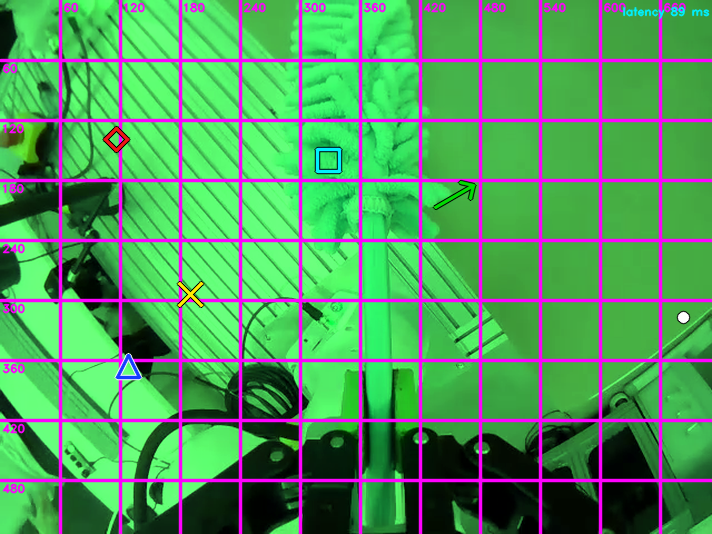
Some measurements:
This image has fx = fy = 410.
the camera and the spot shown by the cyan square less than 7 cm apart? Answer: no
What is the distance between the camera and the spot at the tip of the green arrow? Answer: approximately 35.2 cm
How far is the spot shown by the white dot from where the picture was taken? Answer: approximately 32.6 cm
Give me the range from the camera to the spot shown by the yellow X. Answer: approximately 64.9 cm
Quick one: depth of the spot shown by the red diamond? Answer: approximately 58.1 cm
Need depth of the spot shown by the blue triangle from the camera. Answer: approximately 60.3 cm
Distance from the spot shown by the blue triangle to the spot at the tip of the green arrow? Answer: approximately 58.7 cm
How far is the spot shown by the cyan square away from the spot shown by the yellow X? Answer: approximately 56.3 cm
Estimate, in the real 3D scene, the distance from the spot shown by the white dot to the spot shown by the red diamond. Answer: approximately 83.5 cm
